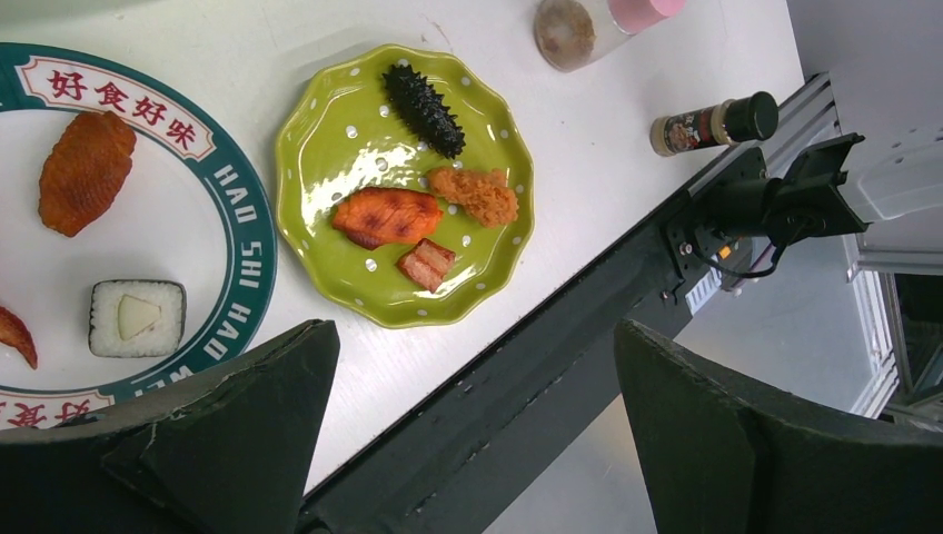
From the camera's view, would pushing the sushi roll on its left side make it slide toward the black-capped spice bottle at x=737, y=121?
Yes.

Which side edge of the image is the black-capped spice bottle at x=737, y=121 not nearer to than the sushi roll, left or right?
Left.

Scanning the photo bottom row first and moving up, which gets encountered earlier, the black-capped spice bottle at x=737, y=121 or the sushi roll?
The sushi roll.

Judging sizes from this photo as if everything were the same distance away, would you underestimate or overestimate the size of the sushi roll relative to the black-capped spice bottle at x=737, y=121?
Overestimate.

